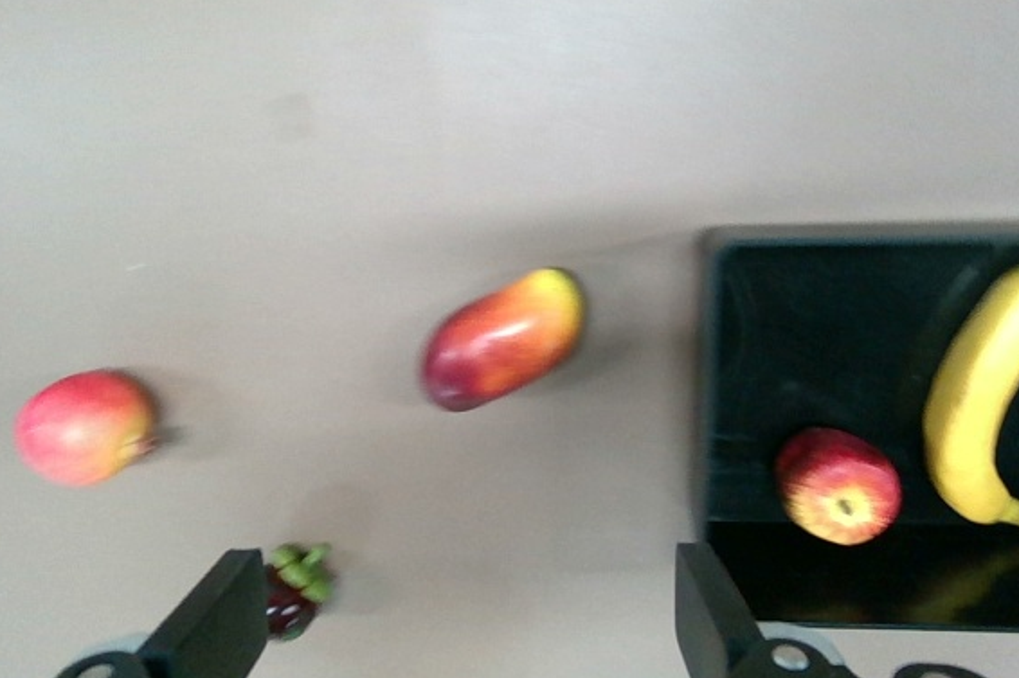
<question>Which way should the apple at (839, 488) slide to get closer to the centre of the photo, right or left?</question>
<answer>left</answer>
<question>If this photo were rotated 90 degrees counterclockwise, would the banana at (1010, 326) be below or above the apple?</question>
<answer>above</answer>
<question>If the banana and the oblong red-yellow mango-like fruit at (506, 337) traded places in a tray, with the banana moving to where the oblong red-yellow mango-like fruit at (506, 337) is, which way in the image would the banana move, left or right?</question>
<answer>left</answer>
